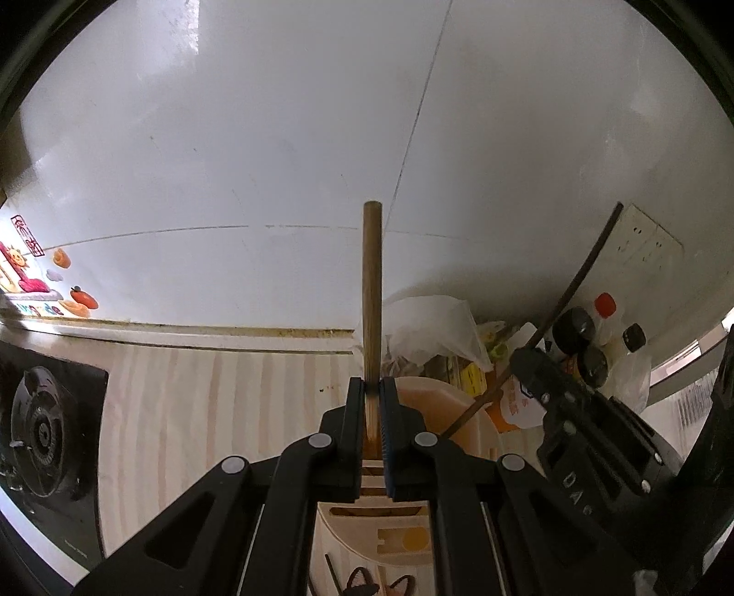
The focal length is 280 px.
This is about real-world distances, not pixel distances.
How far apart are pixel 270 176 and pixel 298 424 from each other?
0.308m

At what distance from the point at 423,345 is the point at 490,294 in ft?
0.365

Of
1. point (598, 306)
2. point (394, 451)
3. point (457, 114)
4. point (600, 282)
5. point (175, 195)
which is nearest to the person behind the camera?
point (394, 451)

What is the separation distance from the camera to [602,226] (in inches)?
8.83

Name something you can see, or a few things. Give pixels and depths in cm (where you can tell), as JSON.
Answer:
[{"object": "beige slotted utensil holder", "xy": [459, 413], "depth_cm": 19.7}, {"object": "light brown wooden chopstick", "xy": [372, 284]}, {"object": "gas stove", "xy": [41, 427]}, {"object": "striped counter", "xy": [207, 394], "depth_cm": 34.6}]

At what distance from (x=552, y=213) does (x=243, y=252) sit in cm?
29.7

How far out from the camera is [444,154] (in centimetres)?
17.2

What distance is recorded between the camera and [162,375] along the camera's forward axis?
0.342 metres

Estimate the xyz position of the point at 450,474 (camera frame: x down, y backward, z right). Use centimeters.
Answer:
(4.2, -6.1, 2.1)

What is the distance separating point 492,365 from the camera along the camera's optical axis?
11.11 inches

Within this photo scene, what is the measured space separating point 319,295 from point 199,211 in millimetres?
160

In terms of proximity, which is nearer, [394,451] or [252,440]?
[394,451]

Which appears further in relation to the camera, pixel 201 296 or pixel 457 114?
pixel 201 296

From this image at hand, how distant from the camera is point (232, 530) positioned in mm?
43

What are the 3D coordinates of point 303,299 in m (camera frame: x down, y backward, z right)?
(-0.014, -0.315, -0.075)

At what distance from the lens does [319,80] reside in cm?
12.1

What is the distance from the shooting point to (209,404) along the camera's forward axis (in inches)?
13.36

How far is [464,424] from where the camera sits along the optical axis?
0.624ft
